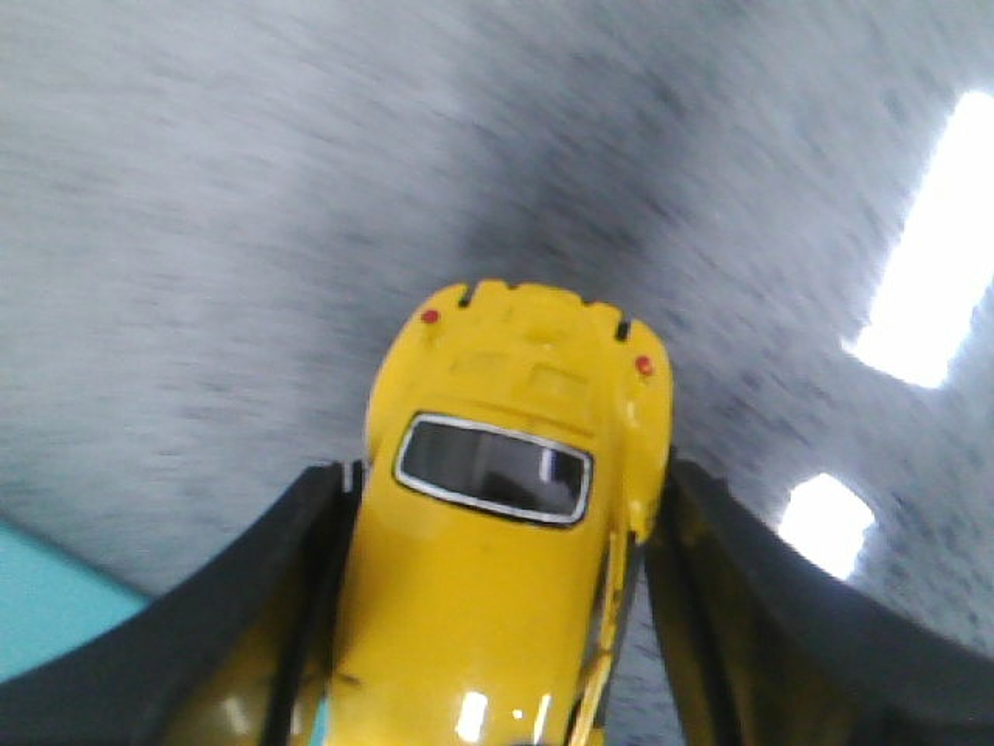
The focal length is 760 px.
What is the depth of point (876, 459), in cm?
15.3
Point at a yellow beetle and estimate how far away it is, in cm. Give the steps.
Location: (519, 418)
Edges: (362, 504), (638, 544)
Apparent size = √((638 − 362)² + (544 − 504)²) = 279 px
Actual size ≈ 3.9 cm
Distance = focal length × actual size ÷ apparent size = 760 × 3.9 ÷ 279 = 10.6 cm
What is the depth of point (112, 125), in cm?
19.5
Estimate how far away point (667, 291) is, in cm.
16.0
